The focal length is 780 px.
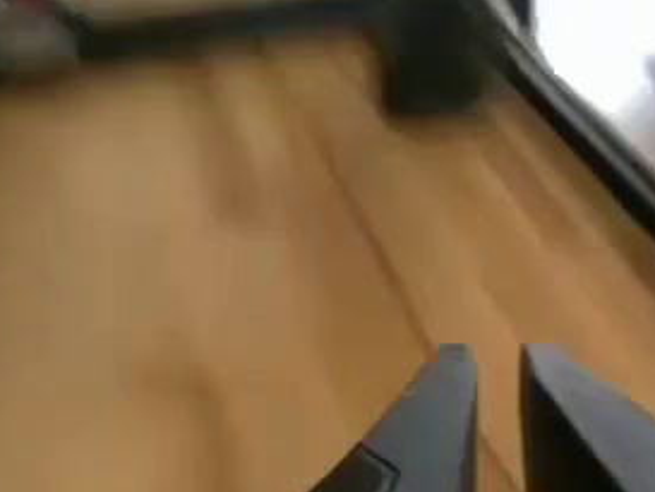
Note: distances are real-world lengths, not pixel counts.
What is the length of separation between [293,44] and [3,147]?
21.0cm

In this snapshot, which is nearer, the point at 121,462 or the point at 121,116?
the point at 121,462

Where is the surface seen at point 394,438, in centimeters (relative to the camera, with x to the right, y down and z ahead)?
(0.7, 1.9, 7.5)

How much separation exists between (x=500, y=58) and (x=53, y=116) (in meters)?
0.291

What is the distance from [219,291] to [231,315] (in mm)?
19

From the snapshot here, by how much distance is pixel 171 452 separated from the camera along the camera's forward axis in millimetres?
322

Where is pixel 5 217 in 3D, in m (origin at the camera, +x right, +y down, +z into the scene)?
(-0.173, -0.016, 0.454)

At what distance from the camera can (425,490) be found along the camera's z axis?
6.5cm

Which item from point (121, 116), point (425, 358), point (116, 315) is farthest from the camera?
point (121, 116)

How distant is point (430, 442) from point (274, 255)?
337 mm

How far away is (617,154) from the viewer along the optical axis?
0.424 meters

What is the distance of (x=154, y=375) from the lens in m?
0.355

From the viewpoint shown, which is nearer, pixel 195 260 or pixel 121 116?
pixel 195 260

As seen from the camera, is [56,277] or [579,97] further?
[579,97]

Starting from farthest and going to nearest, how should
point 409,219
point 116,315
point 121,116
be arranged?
point 121,116, point 409,219, point 116,315

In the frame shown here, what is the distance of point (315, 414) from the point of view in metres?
0.329

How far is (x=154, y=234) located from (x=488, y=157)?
0.637 feet

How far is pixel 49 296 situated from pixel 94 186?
0.091 meters

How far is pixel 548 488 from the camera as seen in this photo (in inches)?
3.39

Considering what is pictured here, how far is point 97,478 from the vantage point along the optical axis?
31.6 centimetres

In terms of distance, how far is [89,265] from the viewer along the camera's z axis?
1.362ft

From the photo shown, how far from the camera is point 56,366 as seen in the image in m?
0.365

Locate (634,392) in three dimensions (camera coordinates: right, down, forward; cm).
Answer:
(13.1, 6.3, 32.0)
